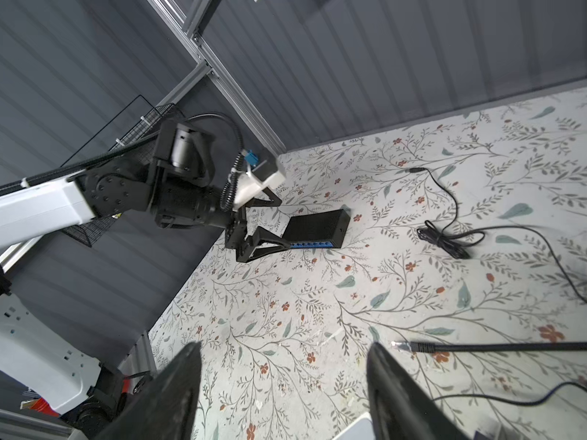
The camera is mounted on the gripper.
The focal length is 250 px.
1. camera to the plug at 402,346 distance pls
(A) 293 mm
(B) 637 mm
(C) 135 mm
A
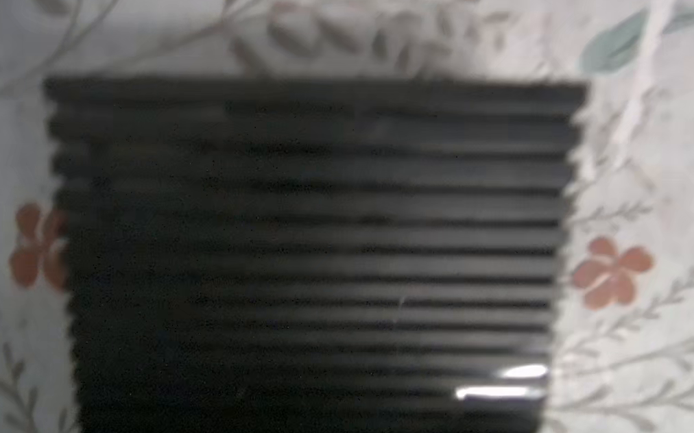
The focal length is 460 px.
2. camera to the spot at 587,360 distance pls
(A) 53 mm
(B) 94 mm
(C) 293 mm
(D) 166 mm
B
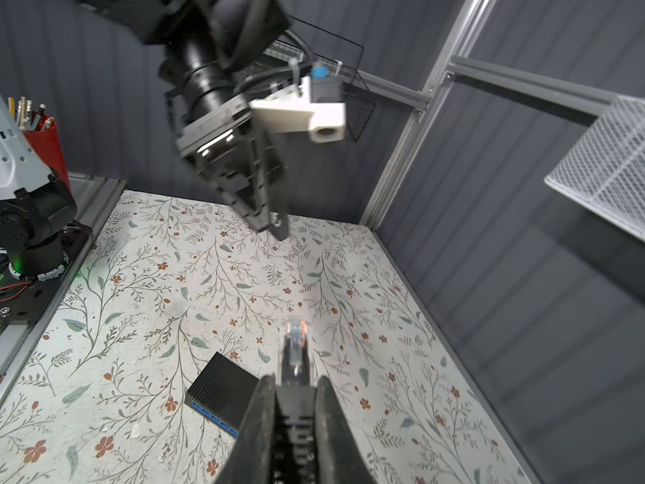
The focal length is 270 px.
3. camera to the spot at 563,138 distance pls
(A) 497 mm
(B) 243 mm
A
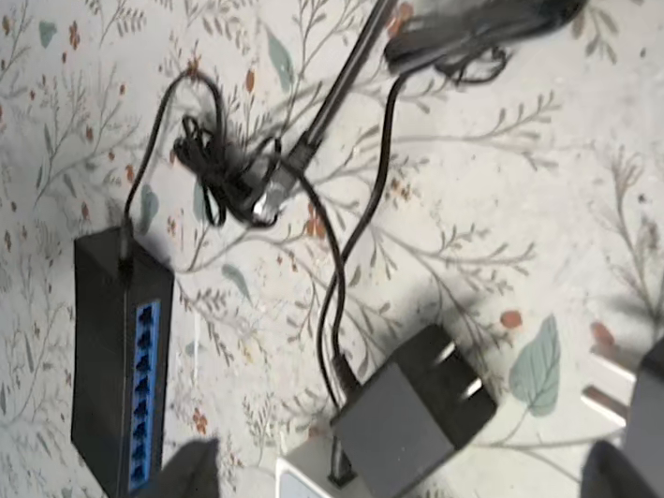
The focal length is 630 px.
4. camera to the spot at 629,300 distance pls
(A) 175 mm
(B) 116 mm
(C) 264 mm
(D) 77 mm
A
